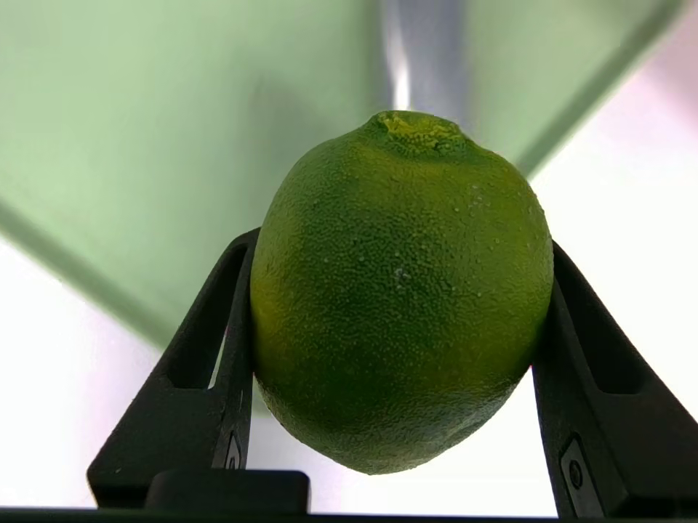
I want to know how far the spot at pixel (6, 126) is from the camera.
19.5 centimeters

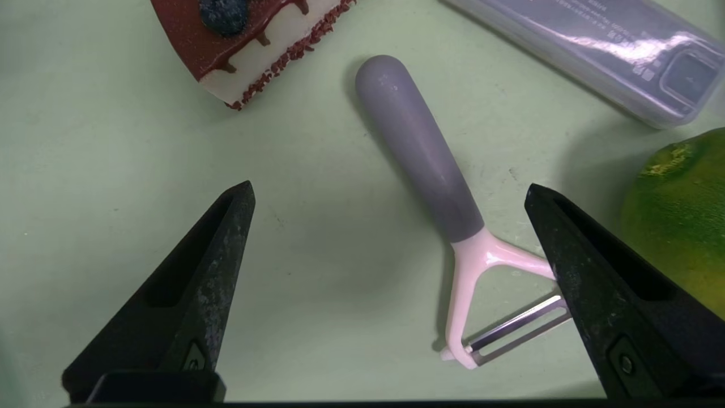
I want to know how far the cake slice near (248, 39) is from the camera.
12.7 centimeters

